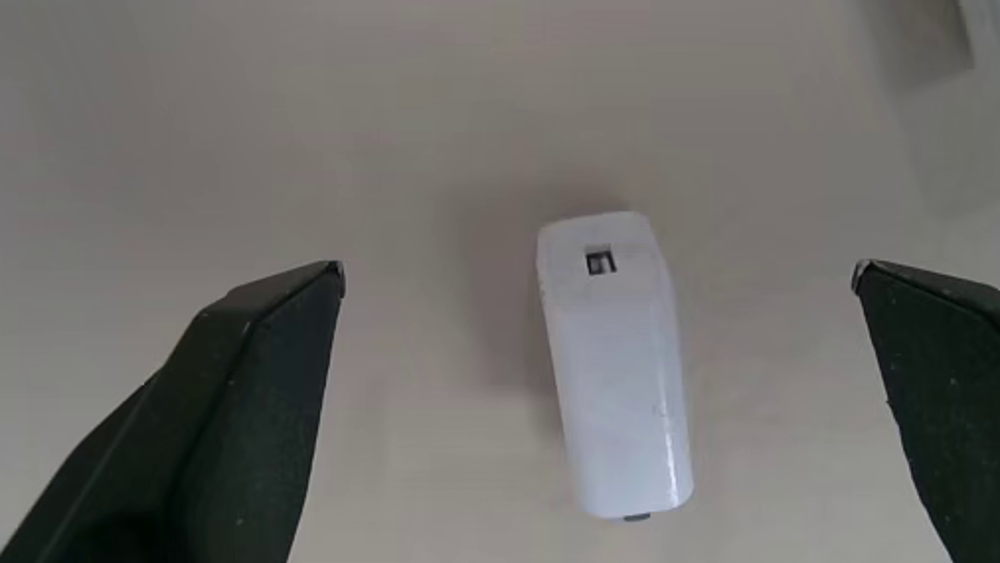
Along whichever side is longest, how long is the white charger?
a. 15 mm
b. 57 mm
c. 29 mm
=> b.
Ignore everything else; how wide is the white charger?
a. 46 mm
b. 95 mm
c. 194 mm
d. 22 mm
=> d.
